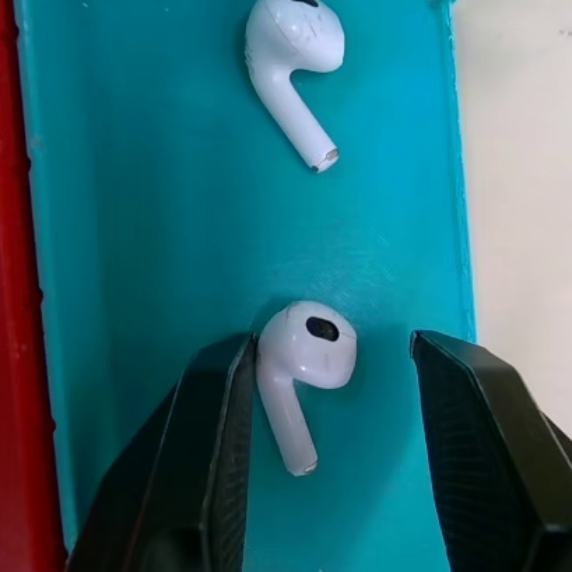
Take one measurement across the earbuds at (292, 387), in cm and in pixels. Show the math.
Actual size ≈ 2.6 cm
Edge pixels: (274, 436), (325, 305)
Size in pixels = √((325 - 274)² + (436 - 305)²) = 141 px
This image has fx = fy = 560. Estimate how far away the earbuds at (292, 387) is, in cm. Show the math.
Distance = focal length × actual size / size in pixels = 560 × 2.6 / 141 = 10.3 cm
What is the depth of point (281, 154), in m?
0.106
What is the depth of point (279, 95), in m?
0.105
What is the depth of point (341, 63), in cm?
11.7
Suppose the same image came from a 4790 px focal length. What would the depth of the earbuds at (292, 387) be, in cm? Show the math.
Distance = focal length × actual size / size in pixels = 4790 × 2.6 / 141 = 88.3 cm
